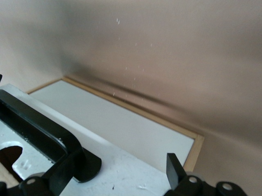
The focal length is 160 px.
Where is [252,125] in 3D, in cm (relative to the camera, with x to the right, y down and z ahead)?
(14.8, 3.3, 19.3)

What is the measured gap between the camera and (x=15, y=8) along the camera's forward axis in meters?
0.361

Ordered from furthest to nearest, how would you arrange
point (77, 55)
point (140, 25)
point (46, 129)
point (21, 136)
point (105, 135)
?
point (77, 55), point (105, 135), point (140, 25), point (21, 136), point (46, 129)

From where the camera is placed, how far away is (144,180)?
15.2 centimetres

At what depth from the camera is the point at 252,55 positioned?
0.160m

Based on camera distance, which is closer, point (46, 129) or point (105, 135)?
point (46, 129)

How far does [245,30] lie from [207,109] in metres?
0.104

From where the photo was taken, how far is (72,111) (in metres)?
0.287

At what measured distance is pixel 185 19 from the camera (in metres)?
0.177

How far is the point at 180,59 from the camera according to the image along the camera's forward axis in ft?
0.665

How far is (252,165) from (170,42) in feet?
0.671

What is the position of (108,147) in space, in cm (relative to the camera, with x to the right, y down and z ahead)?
(-2.7, 5.5, 17.6)

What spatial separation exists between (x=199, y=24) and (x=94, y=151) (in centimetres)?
18.0

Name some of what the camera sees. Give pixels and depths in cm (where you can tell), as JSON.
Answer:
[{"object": "handle", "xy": [49, 136]}, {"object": "panel", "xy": [131, 177], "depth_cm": 15.3}]

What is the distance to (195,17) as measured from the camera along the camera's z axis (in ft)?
0.560

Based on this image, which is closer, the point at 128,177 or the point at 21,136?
the point at 128,177

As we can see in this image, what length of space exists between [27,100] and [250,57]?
0.933 feet

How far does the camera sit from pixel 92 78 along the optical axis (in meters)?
0.324
